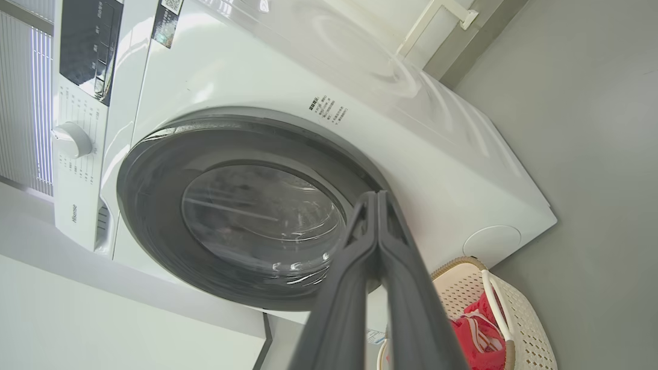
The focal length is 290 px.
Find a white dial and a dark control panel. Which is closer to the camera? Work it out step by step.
White dial: pixel (72, 140), depth ≈ 43.7 cm
Dark control panel: pixel (91, 44), depth ≈ 36.6 cm
Compare the depths: 36.6 < 43.7
Closer: dark control panel
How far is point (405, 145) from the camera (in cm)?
43.6
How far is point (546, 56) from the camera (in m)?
0.815
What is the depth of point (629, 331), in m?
0.388
